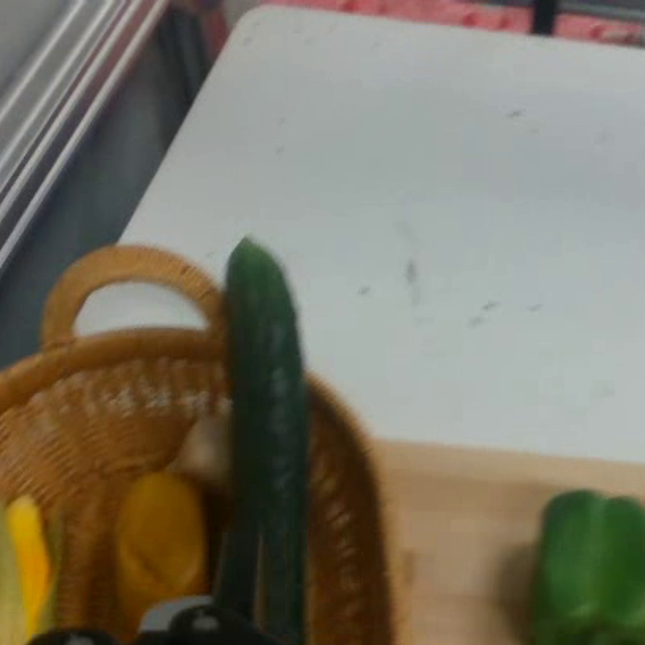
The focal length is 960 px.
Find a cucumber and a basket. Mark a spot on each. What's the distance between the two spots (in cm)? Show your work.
Cucumber: pixel (270, 435), depth: about 45.7 cm
Basket: pixel (97, 411), depth: about 55.0 cm
Difference across the image: about 10.3 cm
Depth difference = 55.0 - 45.7 = 9.3 cm
Total distance = sqrt(difference across the image^2 + depth difference^2) = sqrt(10.3^2 + 9.3^2) = 13.9 cm
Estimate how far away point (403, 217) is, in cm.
66.9
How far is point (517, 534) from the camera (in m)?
0.527
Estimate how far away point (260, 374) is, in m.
0.467
